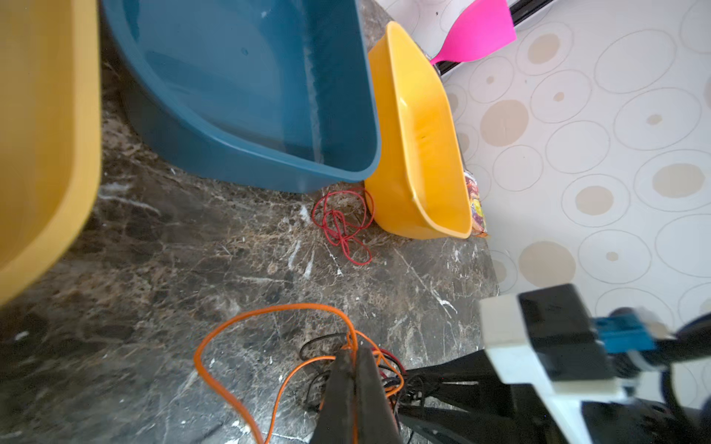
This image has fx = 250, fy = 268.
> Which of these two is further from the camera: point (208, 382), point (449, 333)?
Point (449, 333)
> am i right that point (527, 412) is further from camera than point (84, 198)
Yes
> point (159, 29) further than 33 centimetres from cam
No
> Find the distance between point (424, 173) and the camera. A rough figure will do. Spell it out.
Thirty-nine centimetres
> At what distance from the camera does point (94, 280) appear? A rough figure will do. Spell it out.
Twelve centimetres
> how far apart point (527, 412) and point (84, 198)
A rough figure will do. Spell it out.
Twenty-three centimetres
